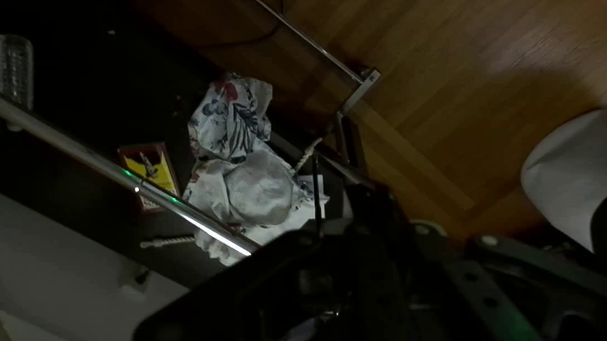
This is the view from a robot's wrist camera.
The surface at (262,3) has a depth from the camera of 45 inches.
Relative to the surface at (69,279), the surface at (528,143) is further back by 10 inches.
The depth of the surface at (35,188) is 38 inches.
The distance from the camera to the surface at (29,80) is 32 inches.
